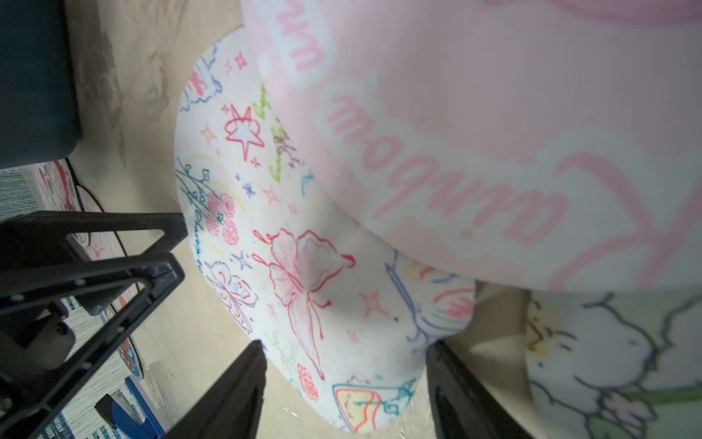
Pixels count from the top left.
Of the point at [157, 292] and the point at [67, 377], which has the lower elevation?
point at [157, 292]
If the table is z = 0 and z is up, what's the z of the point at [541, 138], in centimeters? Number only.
0.0
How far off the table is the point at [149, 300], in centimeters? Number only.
3.8
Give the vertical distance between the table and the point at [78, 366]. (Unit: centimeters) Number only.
6.7
